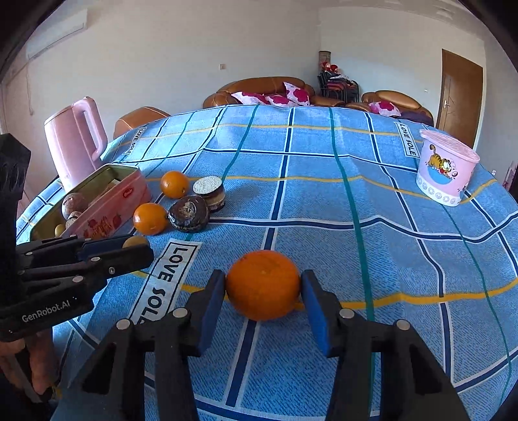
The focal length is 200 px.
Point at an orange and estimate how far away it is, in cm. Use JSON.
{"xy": [262, 291], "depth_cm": 10.2}
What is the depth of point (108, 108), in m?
1.409
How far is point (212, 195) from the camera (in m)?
0.194
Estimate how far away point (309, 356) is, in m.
0.095
